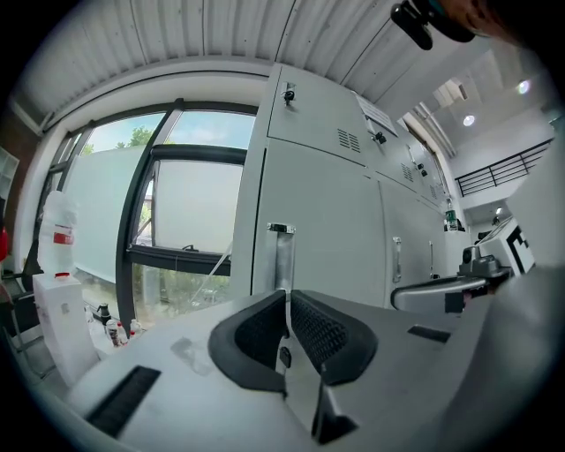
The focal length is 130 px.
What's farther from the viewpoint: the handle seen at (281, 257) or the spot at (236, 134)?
spot at (236, 134)
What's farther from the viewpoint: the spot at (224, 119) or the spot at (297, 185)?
spot at (224, 119)
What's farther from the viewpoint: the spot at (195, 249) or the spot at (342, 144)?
spot at (195, 249)
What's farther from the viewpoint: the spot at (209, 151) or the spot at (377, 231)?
spot at (209, 151)
